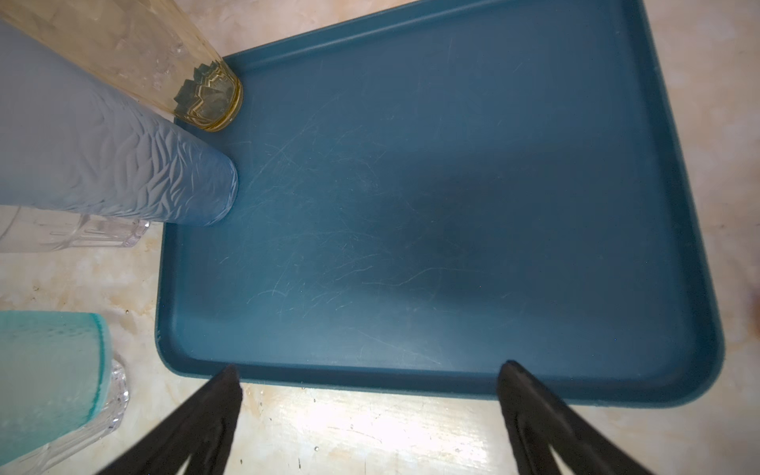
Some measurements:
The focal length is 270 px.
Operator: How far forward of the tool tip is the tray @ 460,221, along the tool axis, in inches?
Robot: 4 inches
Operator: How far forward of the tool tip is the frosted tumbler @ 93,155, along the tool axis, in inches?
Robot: 3 inches
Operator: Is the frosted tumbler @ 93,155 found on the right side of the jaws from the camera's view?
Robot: no
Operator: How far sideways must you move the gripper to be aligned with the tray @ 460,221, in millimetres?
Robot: right by 66 millimetres
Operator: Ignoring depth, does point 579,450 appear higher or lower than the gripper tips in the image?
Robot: lower
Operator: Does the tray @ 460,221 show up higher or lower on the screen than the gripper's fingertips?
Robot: higher
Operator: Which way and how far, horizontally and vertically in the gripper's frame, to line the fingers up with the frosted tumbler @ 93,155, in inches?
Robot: left by 6 inches / up by 2 inches
